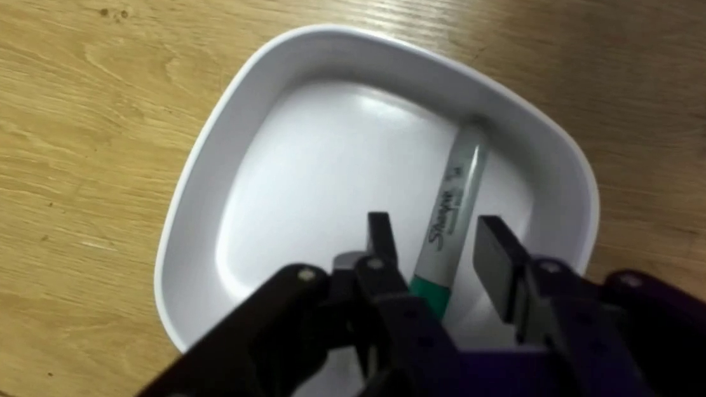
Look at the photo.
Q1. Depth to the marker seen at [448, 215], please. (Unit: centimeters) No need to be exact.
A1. Approximately 25 cm.

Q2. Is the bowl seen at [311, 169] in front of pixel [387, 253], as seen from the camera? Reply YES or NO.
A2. NO.

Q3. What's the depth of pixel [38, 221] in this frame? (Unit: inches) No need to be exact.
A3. Approximately 11 in.

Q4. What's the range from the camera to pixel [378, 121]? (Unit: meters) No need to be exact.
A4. Approximately 0.26 m.

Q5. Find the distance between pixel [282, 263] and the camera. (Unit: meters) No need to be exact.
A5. Approximately 0.26 m.

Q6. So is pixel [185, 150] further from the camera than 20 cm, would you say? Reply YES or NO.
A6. YES.

